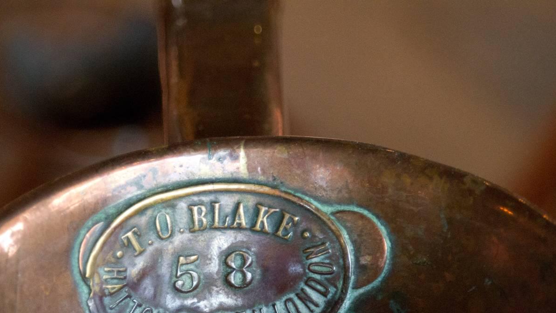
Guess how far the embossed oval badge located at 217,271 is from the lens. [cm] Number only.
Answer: 19
